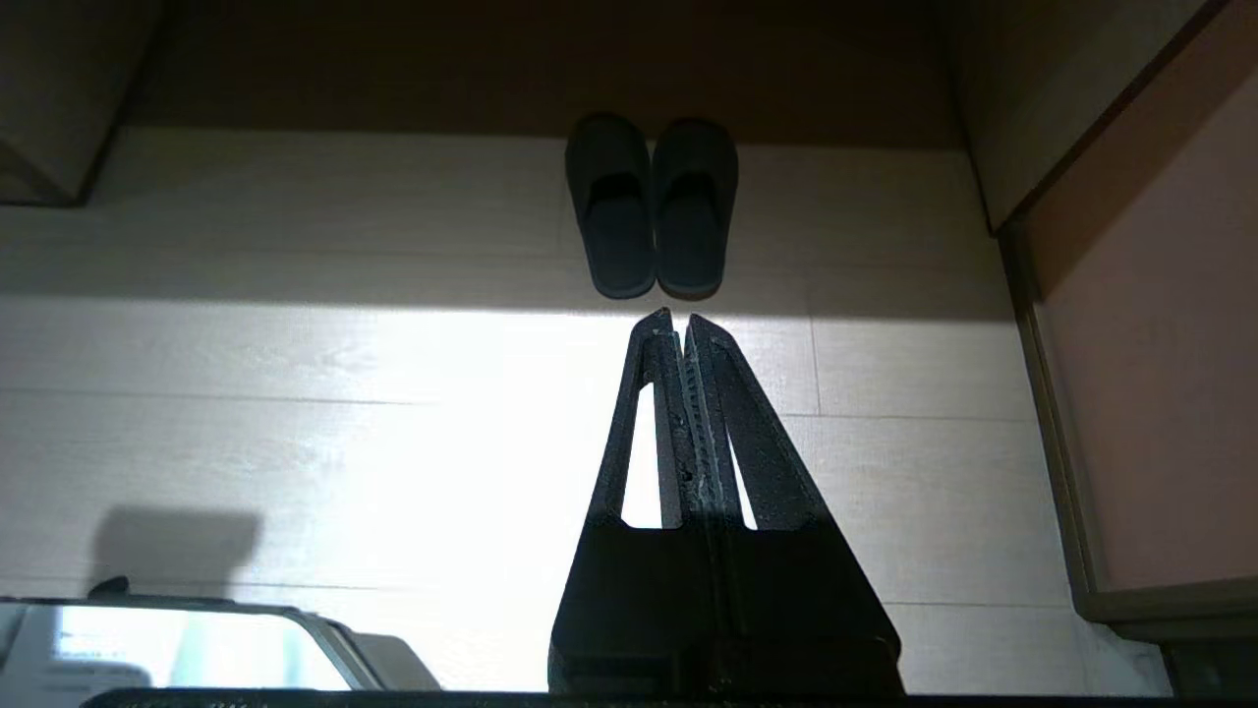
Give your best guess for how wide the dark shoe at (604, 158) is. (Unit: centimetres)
9cm.
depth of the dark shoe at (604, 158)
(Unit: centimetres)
77cm.
